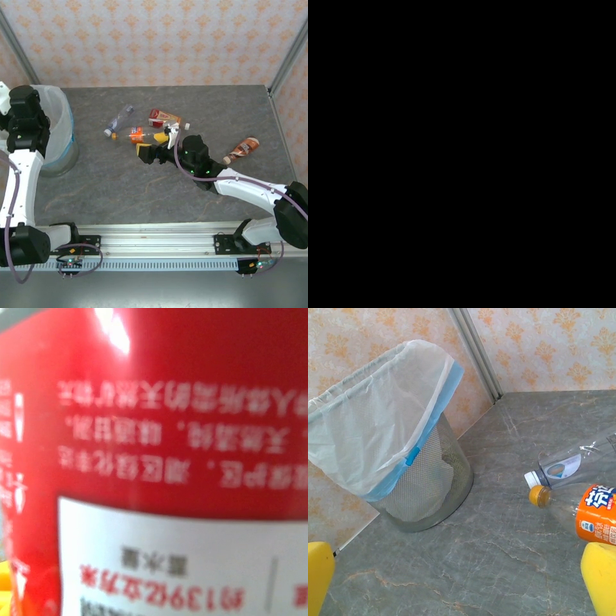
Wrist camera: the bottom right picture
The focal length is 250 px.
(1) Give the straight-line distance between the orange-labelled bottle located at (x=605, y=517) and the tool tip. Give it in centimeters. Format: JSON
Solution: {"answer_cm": 23.0}
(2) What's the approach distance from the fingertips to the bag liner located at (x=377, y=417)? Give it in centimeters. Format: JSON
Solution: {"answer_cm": 26.1}
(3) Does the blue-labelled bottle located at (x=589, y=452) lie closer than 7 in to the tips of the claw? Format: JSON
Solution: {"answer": false}
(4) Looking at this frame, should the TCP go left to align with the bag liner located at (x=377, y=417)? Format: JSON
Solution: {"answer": true}
